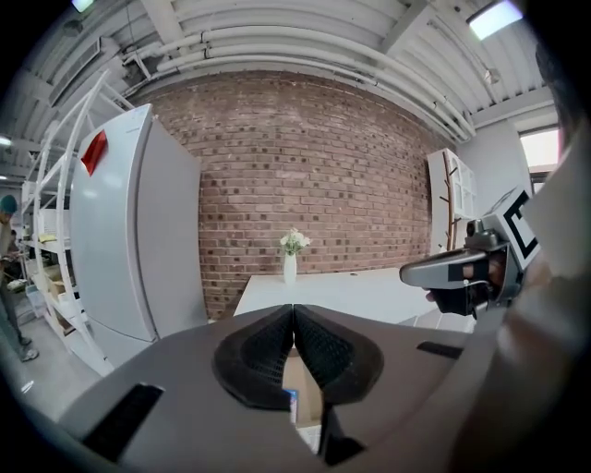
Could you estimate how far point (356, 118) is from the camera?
3.155ft

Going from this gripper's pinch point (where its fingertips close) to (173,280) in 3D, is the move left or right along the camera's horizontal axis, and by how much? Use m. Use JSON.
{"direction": "left", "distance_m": 0.575}

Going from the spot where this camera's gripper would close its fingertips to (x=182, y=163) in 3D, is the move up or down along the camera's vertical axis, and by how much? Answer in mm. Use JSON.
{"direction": "up", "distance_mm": 432}

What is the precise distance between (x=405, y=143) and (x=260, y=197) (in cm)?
157.4

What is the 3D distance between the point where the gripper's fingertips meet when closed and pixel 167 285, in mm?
685

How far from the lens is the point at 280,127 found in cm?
87.8

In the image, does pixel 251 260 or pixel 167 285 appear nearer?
pixel 167 285

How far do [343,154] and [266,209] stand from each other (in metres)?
0.74

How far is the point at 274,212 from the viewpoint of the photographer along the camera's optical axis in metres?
0.93

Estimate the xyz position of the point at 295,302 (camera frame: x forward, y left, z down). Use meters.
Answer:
(0.610, -0.003, 0.303)

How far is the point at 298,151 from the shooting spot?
3.000 ft

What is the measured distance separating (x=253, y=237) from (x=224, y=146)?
69.5cm

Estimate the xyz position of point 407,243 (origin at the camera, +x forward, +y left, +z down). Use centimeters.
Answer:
(114.4, -110.8, 6.2)

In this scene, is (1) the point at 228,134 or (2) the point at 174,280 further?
(1) the point at 228,134

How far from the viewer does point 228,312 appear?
0.93 metres

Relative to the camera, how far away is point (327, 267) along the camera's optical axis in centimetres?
102.3

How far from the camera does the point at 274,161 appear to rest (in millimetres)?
896

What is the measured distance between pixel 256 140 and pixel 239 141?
12.0cm

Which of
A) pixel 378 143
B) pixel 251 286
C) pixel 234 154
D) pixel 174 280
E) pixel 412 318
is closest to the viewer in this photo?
pixel 412 318

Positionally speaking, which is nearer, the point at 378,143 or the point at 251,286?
the point at 251,286

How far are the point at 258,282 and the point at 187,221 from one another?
54.8 cm

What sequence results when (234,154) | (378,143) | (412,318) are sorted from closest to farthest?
(412,318) < (234,154) < (378,143)

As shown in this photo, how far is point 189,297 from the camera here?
650mm

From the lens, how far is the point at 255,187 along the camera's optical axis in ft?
2.93

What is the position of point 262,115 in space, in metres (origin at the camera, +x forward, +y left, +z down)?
(0.849, 0.240, -0.922)

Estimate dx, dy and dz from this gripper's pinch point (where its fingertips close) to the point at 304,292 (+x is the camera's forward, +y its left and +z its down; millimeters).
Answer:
(603, -45, 242)

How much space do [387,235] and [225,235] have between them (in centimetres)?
129.5
